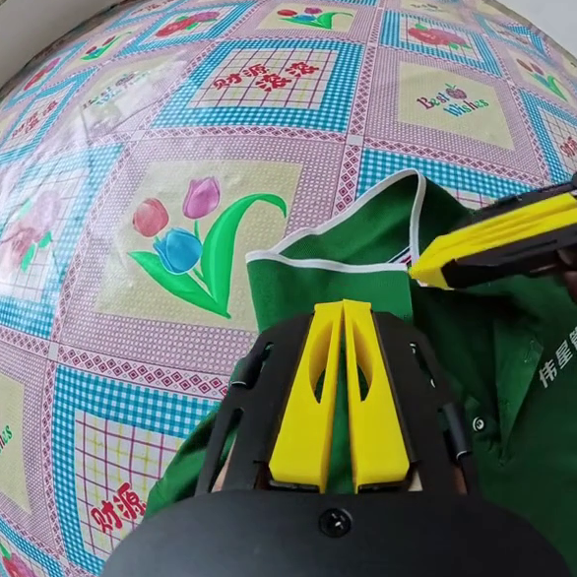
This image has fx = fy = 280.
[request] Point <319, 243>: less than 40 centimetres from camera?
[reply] yes
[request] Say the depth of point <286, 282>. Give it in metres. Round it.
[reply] 0.23 metres
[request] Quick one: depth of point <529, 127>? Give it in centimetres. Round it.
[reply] 32 centimetres
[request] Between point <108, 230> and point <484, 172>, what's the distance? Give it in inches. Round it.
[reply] 19 inches
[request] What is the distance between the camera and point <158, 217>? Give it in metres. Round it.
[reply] 0.29 metres
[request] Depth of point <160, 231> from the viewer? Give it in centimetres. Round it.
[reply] 29 centimetres
